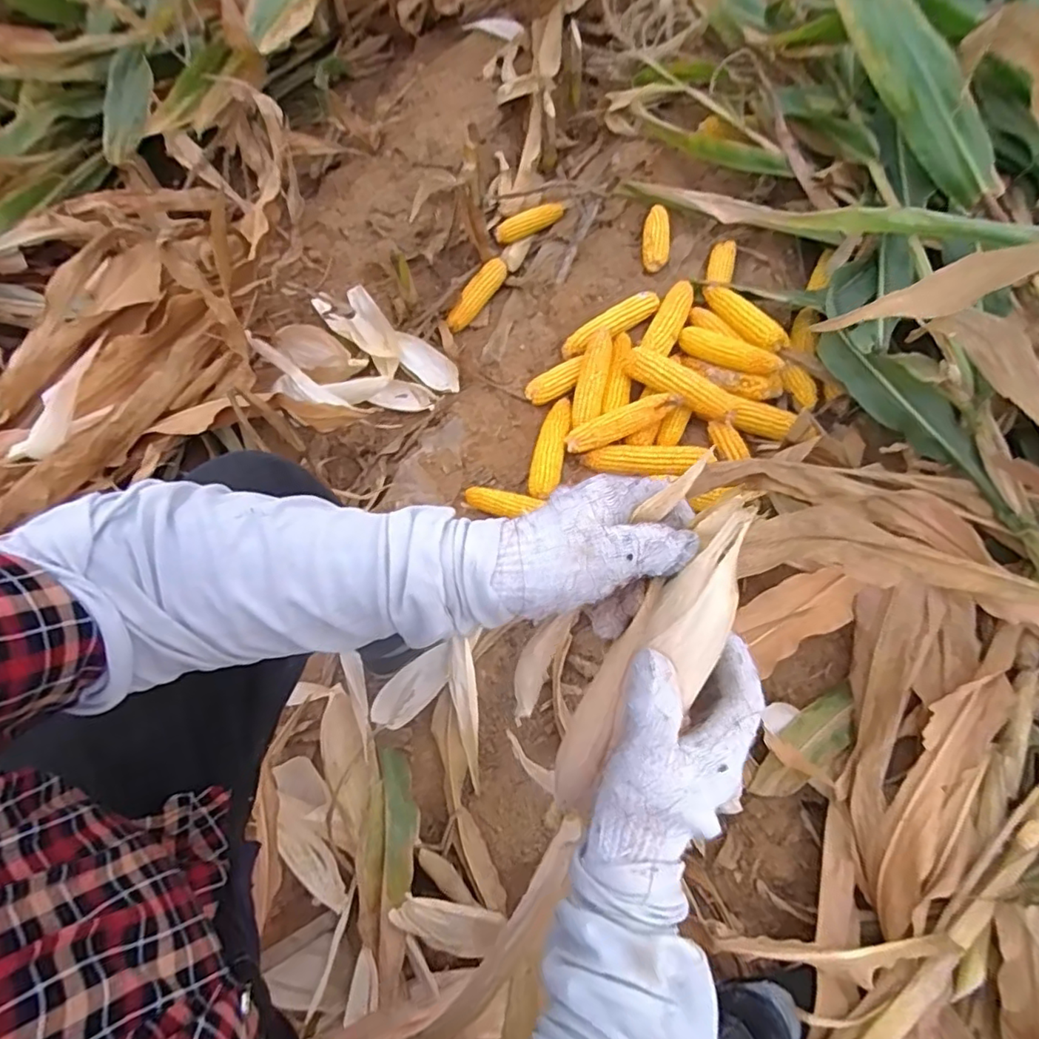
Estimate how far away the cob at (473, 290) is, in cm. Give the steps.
Opposite edges: (503, 261), (448, 328)
Actual size ≈ 17.4 cm
Apparent size = sqrt((503 - 448)^2 + (328 - 261)^2) = 87 px
Focal length ≈ 590 px
Distance = focal length * actual size / apparent size = 590 * 17.4 / 87 = 118.0 cm
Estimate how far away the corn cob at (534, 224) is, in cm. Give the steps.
Opposite edges: (494, 237), (565, 206)
Actual size ≈ 16.4 cm
Apparent size = sqrt((565 - 494)^2 + (237 - 206)^2) = 77 px
Distance = focal length * actual size / apparent size = 590 * 16.4 / 77 = 125.7 cm
